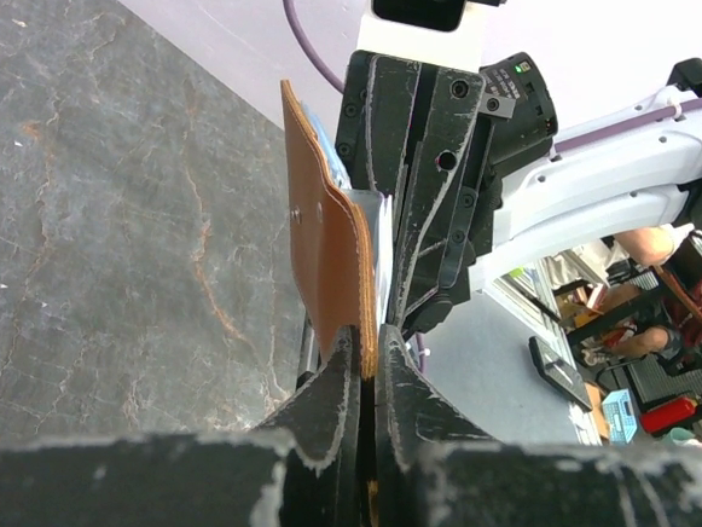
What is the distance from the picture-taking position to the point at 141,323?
14.62 inches

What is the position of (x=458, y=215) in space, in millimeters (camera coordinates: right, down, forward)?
(51, -22, 245)

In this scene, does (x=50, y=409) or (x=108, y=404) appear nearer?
(x=50, y=409)

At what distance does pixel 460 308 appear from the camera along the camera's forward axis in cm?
73.4

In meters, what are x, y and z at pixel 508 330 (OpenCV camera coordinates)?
(0.247, 0.105, 0.806)

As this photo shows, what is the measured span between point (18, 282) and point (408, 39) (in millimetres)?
272

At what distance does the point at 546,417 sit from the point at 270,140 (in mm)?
534

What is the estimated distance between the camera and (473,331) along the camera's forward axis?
0.72 m

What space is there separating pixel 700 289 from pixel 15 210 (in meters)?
3.55

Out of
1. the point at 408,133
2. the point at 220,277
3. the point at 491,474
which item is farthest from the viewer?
the point at 220,277

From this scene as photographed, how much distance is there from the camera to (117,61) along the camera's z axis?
1.709 feet

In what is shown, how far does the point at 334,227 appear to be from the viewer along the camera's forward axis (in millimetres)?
161

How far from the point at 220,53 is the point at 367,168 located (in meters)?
0.50

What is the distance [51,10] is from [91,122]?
5.43 inches

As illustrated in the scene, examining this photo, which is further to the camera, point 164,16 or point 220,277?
point 164,16

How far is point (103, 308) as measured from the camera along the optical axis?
1.173 feet

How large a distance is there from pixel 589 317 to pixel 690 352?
0.65 m

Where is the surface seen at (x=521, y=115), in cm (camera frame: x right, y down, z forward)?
(10.1, -8.7, 30.3)

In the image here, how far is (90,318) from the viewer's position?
1.139 feet

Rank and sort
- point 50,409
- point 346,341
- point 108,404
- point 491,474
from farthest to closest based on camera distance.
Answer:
point 108,404
point 50,409
point 346,341
point 491,474

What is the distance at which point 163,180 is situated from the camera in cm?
47.0

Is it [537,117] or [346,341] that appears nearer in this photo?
[346,341]

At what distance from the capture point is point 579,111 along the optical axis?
70.0cm
